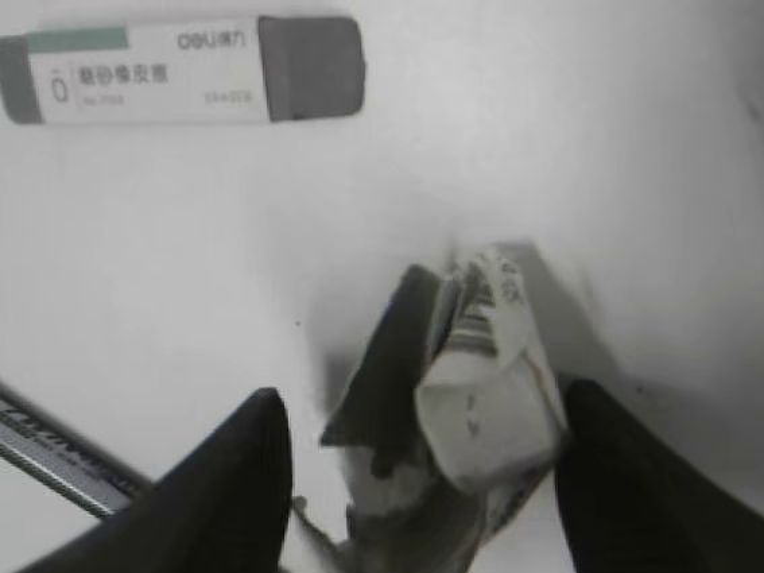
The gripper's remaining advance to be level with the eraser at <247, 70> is 0.3 in.
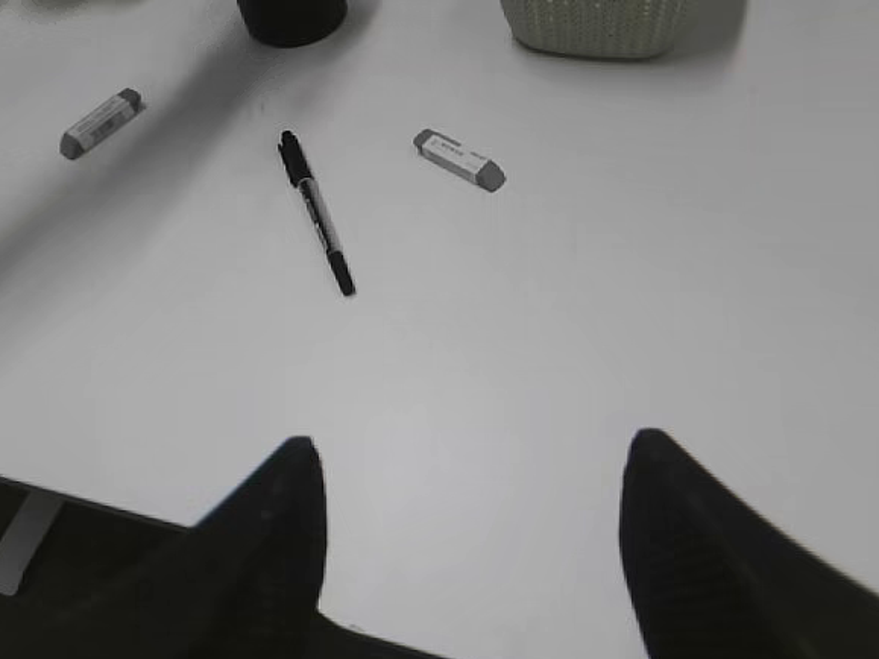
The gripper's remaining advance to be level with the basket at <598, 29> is 16.7 in.
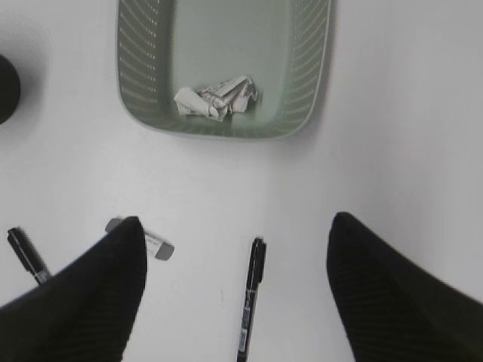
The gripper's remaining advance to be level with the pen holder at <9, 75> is 9.5 in.
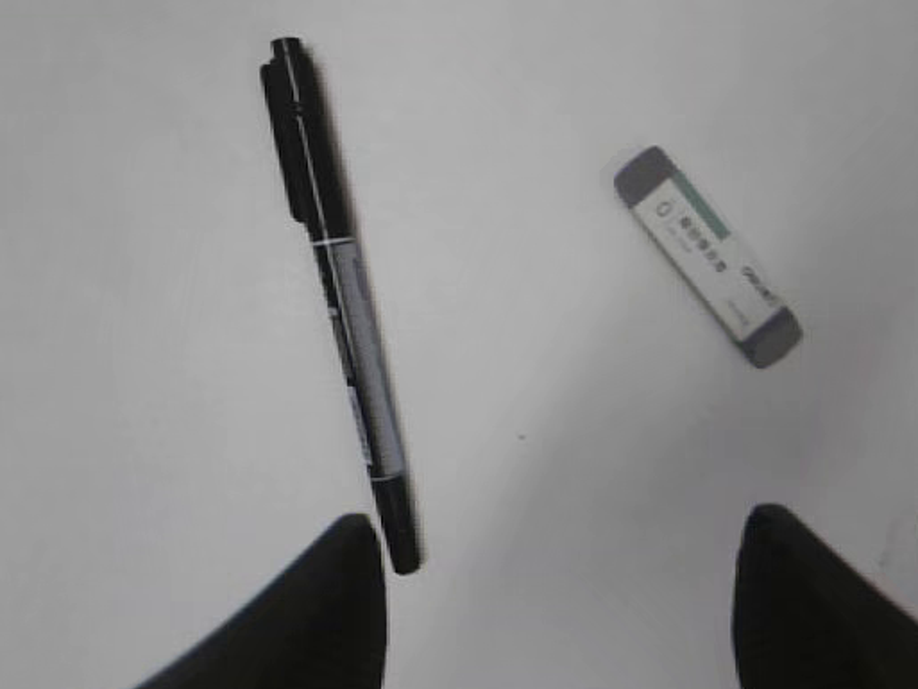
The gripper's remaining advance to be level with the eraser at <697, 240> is 4.6 in.
